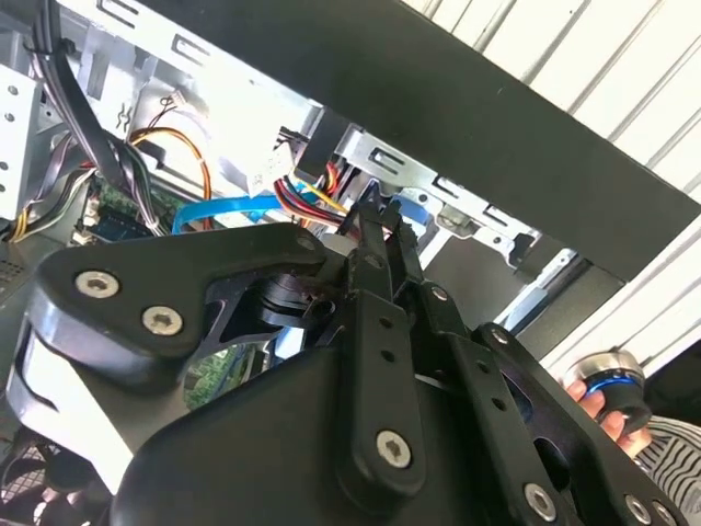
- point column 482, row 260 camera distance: 24.4 cm
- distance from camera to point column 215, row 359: 41.4 cm
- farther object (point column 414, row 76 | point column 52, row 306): Point column 414, row 76
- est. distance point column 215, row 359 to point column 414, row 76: 35.5 cm
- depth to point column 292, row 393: 7.2 cm
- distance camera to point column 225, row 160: 32.1 cm
